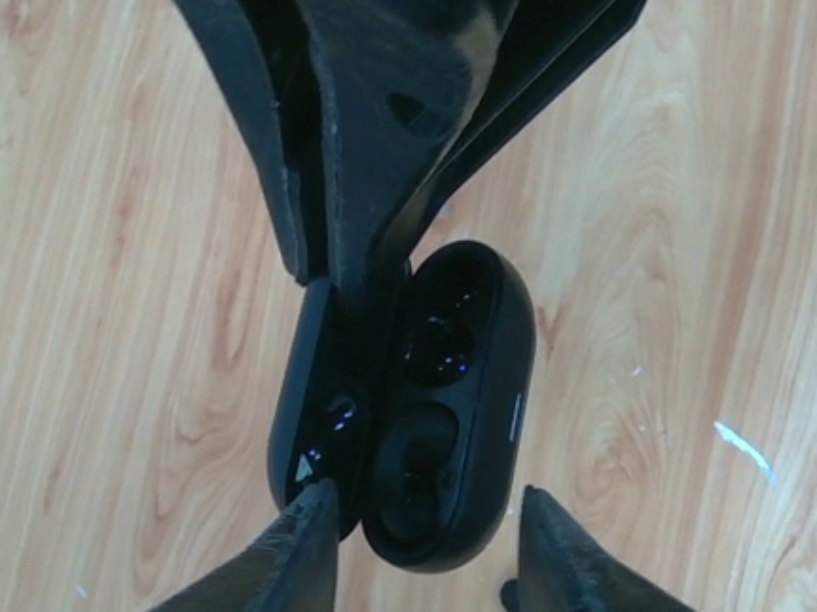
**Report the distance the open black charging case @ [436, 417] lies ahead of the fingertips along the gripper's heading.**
0.017 metres

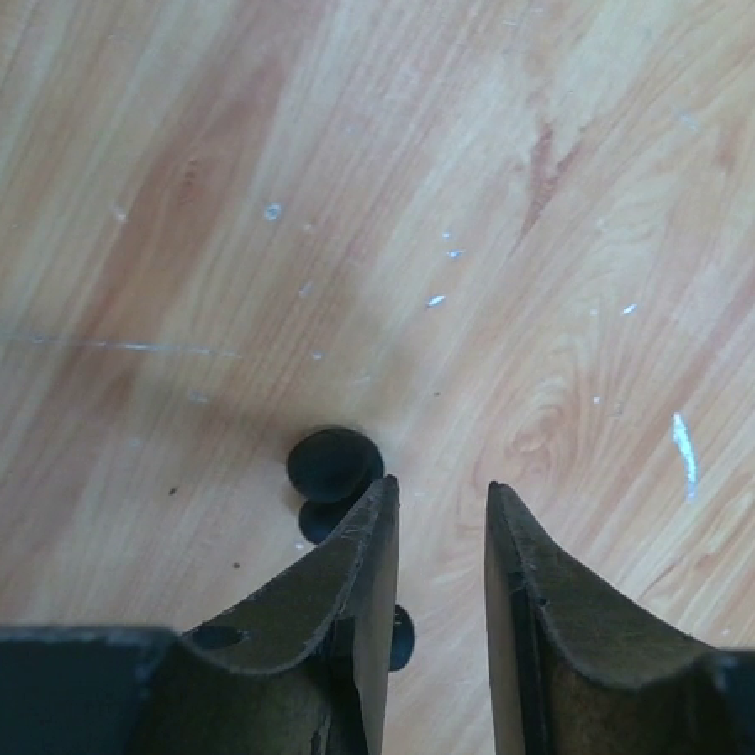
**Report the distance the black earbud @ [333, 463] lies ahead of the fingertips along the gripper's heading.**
0.011 metres

